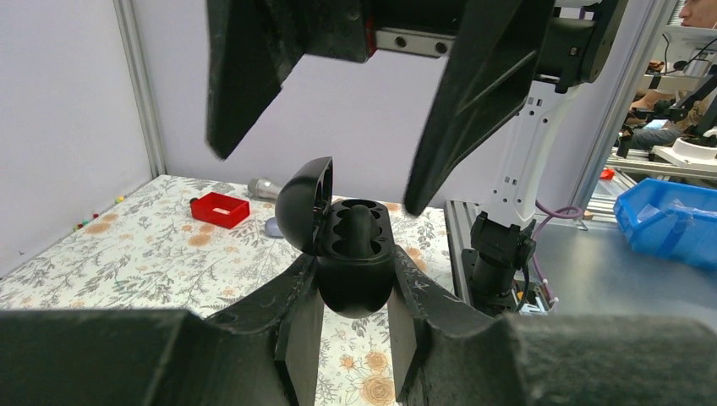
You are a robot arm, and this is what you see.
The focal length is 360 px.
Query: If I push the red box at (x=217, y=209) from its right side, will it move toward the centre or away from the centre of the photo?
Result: Away from the centre.
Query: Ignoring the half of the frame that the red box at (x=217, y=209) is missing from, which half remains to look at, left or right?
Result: Left.
